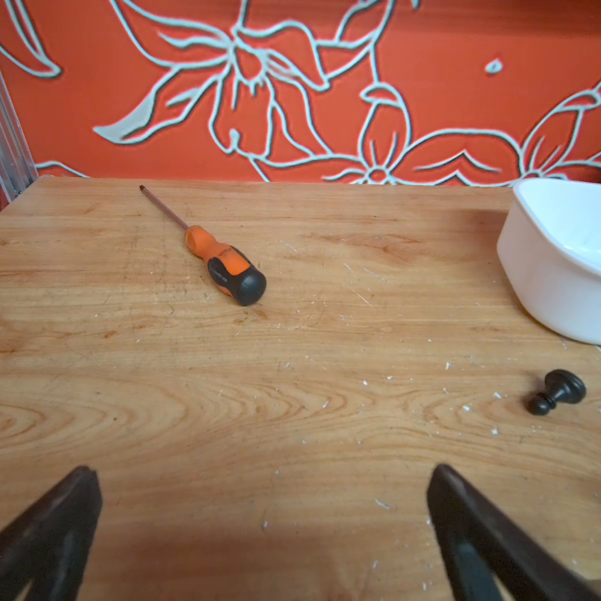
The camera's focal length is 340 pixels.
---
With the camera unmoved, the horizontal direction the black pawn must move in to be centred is left.
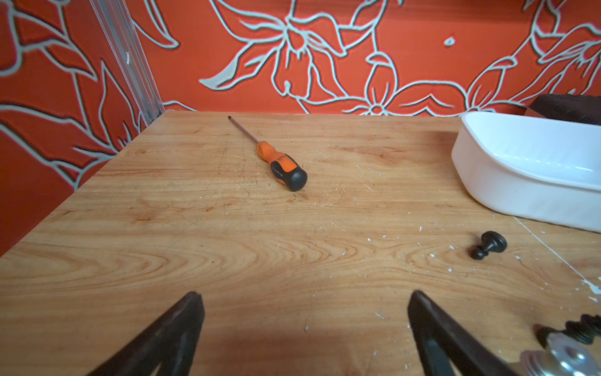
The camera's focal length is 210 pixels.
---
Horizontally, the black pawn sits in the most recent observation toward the right.
